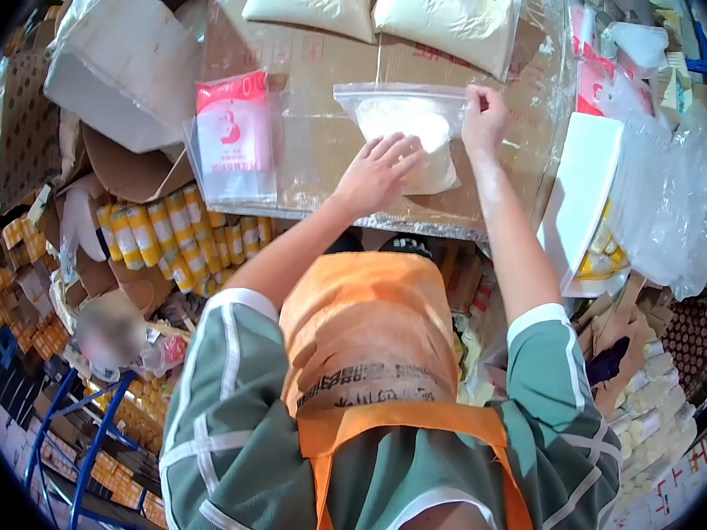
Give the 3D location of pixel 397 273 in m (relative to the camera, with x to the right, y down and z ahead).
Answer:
(0.093, 0.018, 0.575)

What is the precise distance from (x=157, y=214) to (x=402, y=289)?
2.967ft

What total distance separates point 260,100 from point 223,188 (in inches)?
9.98

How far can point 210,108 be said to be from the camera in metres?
0.491

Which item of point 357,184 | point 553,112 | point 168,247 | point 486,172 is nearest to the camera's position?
point 486,172

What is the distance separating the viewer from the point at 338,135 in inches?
22.22

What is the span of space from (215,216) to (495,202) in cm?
105.1

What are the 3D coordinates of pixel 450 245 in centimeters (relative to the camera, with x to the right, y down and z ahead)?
(37.7, -7.6, 101.3)

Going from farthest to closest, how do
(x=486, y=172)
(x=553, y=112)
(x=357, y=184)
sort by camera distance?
(x=553, y=112) > (x=357, y=184) > (x=486, y=172)

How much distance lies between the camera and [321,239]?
39.7 cm

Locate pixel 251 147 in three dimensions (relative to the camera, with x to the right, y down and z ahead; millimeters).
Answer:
(-246, -275, 568)

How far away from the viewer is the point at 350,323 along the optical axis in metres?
0.464

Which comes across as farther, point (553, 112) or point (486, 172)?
point (553, 112)

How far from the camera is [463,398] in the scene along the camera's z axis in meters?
1.319

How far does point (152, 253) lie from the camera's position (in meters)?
0.835

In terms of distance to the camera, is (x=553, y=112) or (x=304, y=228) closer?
(x=304, y=228)

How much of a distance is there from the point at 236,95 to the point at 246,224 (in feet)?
2.741

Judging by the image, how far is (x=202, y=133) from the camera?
1.768 feet

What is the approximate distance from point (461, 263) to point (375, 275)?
1.867 feet

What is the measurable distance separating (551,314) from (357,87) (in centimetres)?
44.5

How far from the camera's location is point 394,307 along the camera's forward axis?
0.514 metres

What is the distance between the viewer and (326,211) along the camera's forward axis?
1.288 ft
